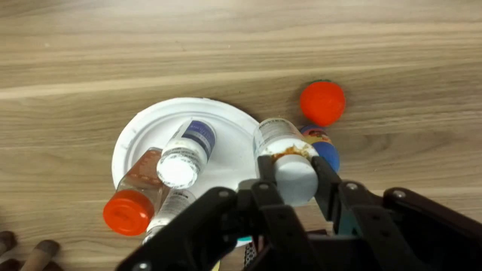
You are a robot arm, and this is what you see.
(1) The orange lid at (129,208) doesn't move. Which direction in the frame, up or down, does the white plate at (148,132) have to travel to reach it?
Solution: down
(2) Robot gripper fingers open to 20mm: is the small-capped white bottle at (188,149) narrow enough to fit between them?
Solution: no
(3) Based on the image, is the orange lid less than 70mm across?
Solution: yes
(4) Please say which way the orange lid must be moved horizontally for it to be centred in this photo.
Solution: right
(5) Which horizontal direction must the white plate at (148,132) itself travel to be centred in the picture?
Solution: right
